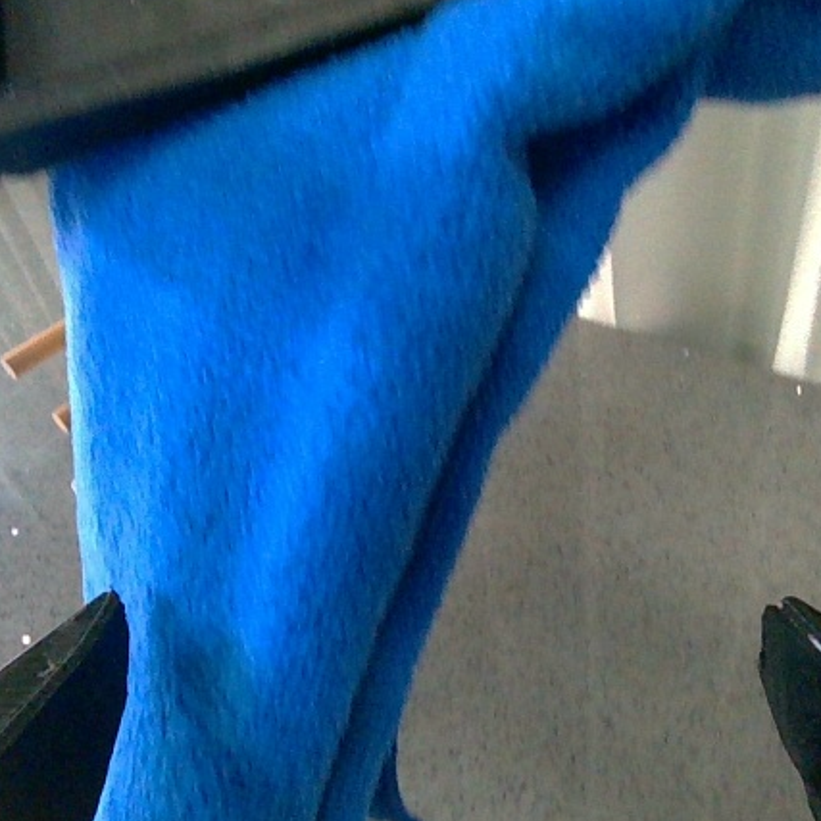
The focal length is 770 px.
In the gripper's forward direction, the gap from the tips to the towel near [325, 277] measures 0.021 meters.
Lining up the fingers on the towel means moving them 0.013 meters to the left and 0.039 meters up.
